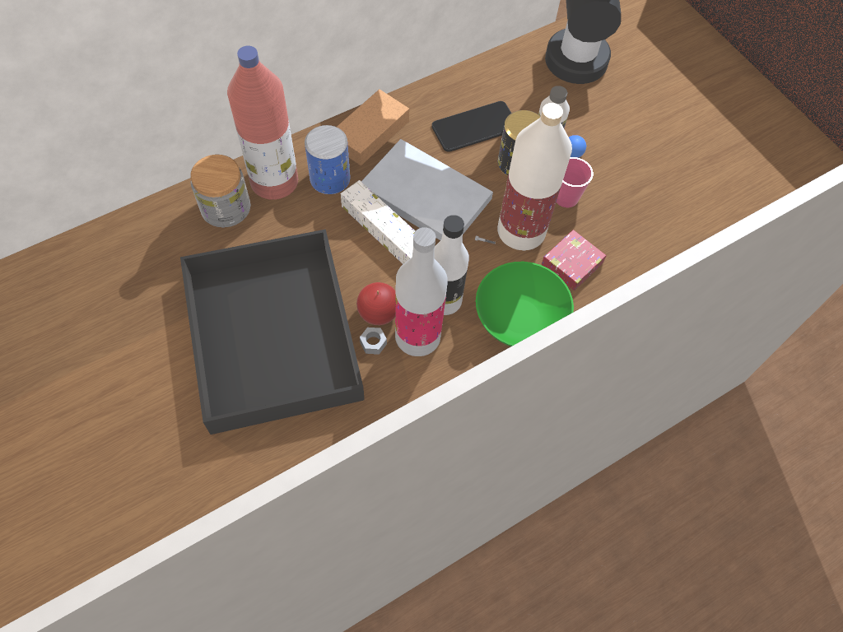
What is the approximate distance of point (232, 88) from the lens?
124.4cm

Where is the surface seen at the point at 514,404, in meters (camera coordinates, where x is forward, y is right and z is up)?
(1.023, 0.118, -0.113)

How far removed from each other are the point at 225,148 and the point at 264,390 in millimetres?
854

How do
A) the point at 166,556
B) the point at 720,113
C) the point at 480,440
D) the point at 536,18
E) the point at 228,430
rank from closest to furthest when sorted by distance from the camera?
1. the point at 166,556
2. the point at 480,440
3. the point at 228,430
4. the point at 720,113
5. the point at 536,18

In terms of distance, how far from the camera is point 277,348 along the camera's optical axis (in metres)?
1.31

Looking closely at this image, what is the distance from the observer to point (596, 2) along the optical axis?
1439mm

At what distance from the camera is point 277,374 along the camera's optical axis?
129.3 centimetres

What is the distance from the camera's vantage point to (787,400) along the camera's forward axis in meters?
2.20

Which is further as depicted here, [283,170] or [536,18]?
[536,18]

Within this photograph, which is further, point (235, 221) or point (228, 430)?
point (235, 221)

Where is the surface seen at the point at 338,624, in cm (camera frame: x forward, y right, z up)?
(174.7, -18.1, -67.3)

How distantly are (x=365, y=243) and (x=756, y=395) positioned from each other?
4.366 ft

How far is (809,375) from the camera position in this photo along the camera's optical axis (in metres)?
2.23

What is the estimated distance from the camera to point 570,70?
1.58 m

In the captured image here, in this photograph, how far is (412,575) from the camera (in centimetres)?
175.6

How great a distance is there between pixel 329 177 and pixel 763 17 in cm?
91.4

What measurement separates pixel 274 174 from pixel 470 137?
385mm
